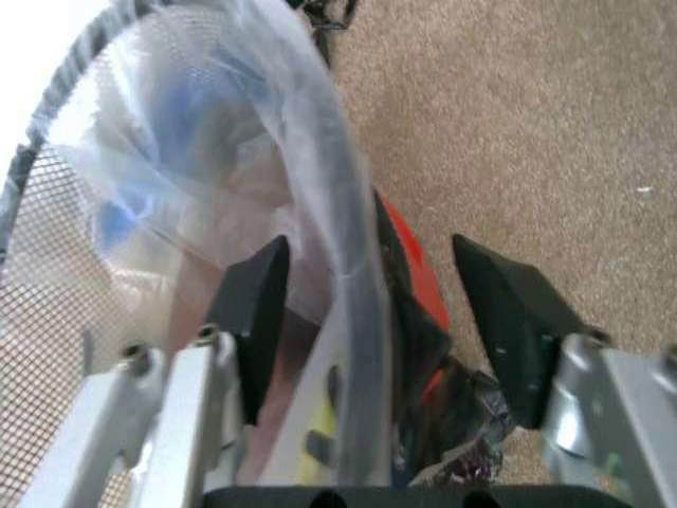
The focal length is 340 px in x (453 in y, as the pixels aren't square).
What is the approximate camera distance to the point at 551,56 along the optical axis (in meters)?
0.302

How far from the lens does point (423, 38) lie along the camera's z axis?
1.178ft

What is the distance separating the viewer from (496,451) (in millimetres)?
283

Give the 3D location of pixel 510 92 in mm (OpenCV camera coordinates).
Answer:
(164, -116, 316)

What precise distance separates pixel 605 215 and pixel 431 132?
15.8cm

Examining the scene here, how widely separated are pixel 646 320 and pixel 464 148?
17.6 centimetres

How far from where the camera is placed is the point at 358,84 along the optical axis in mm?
392

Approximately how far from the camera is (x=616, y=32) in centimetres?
28.2

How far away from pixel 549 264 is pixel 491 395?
98 millimetres

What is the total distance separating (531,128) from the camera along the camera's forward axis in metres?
0.306

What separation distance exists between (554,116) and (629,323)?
0.140 meters

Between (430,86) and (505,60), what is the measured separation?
0.070m

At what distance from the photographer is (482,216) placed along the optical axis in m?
0.319

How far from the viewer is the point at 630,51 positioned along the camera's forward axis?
0.907ft

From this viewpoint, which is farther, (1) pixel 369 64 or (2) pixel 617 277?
(1) pixel 369 64

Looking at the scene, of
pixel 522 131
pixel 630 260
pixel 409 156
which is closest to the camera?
pixel 630 260

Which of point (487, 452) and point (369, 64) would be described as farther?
point (369, 64)

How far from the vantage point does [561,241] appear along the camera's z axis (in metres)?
0.288

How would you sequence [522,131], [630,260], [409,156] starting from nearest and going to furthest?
[630,260]
[522,131]
[409,156]

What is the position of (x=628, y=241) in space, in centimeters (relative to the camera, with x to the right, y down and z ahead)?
(23.3, -1.1, 26.7)

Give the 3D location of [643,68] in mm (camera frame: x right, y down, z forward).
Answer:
(249, -115, 272)

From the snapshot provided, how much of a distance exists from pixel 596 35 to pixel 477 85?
9.6cm

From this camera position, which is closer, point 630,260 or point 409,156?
point 630,260
